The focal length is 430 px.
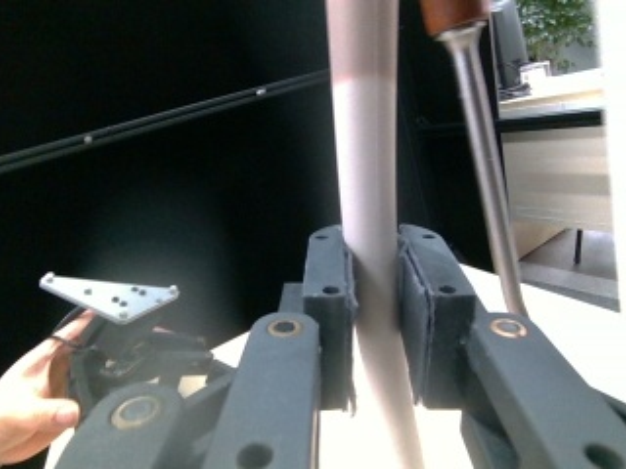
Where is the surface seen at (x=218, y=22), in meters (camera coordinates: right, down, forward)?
(-0.279, -0.630, 1.270)

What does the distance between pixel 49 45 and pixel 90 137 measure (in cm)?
24.1

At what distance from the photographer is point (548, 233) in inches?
76.69

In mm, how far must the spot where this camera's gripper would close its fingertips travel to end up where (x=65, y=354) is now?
295

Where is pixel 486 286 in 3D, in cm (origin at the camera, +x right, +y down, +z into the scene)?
(23.1, 6.9, 55.4)

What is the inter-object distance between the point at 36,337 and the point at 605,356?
132.4 centimetres

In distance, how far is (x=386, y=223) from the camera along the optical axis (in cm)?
9.3

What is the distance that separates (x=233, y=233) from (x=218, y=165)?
22.2 centimetres

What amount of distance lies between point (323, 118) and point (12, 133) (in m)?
0.885

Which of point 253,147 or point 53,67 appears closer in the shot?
point 53,67

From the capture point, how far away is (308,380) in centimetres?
6.0

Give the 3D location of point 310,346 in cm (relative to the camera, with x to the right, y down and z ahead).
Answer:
(0.0, 1.8, 6.8)

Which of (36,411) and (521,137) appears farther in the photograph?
(521,137)

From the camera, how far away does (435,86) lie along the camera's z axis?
4.437 feet

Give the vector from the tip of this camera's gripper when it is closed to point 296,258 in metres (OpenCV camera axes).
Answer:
(-0.070, 0.077, 1.380)

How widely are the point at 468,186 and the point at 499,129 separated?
0.257m

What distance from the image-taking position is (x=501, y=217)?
0.132 meters

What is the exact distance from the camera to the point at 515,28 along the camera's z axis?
5.908ft

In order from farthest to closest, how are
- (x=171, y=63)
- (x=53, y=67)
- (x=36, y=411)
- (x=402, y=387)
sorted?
(x=171, y=63) → (x=53, y=67) → (x=36, y=411) → (x=402, y=387)

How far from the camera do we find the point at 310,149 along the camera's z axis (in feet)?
4.786

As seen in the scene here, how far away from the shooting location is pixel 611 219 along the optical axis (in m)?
1.339

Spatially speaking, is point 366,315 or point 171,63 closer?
point 366,315

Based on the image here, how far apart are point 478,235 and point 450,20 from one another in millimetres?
1413

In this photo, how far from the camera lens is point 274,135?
54.86 inches

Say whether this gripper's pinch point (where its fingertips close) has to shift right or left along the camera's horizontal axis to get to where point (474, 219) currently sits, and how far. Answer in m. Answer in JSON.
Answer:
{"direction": "right", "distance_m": 0.535}

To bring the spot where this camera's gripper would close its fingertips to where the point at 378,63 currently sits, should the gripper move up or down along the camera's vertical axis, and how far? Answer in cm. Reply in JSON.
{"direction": "up", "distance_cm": 4.1}

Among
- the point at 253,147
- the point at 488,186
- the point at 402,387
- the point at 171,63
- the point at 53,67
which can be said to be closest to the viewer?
the point at 402,387
